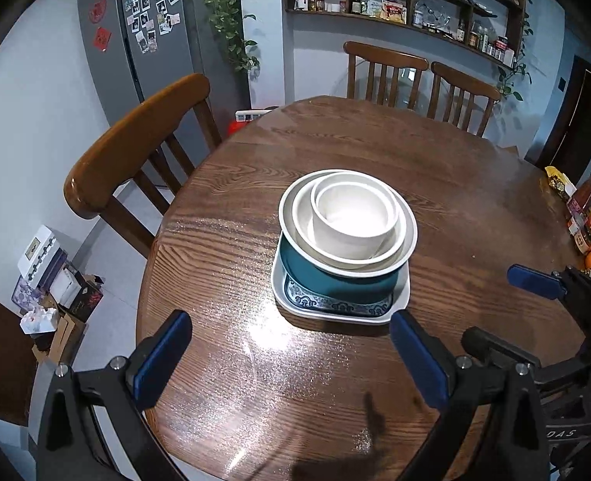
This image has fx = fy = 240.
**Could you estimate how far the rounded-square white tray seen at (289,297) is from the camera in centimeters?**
23.0

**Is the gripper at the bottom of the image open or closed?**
The gripper is open.

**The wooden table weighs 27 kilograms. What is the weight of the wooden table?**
The wooden table weighs 27 kilograms.

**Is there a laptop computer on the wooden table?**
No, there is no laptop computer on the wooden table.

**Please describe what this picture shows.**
The picture shows a stack of dishware on a brown wooden table surrounded by wooden chairs, with black robotic gripper parts bearing blue pads in the foreground.

